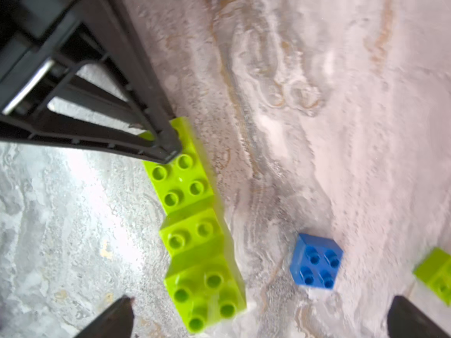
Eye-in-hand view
<question>Would the green brick @ <440, 270> need a longer hook than the square lime brick @ <205, 287> to pull it in to the camera?</question>
<answer>yes</answer>
<question>If the gripper were lined up over the green brick @ <440, 270> but meant to reach the square lime brick @ <205, 287>, which way should it shift in the image, left or right?</question>
<answer>left</answer>
<question>Which side of the green brick @ <440, 270> would I tap, left or right as seen in the image, to move it farther from the square lime brick @ <205, 287>?</question>
<answer>left</answer>
